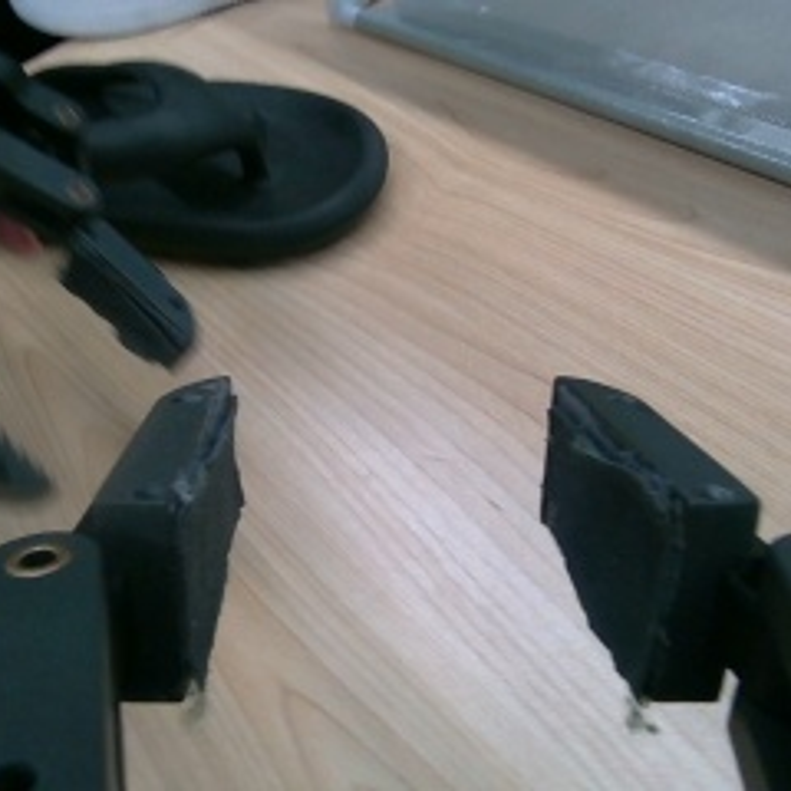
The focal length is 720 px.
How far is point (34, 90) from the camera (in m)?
0.180
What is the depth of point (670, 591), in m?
0.073
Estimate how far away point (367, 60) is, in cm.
38.7
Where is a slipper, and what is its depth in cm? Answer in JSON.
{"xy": [235, 166], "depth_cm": 32.3}
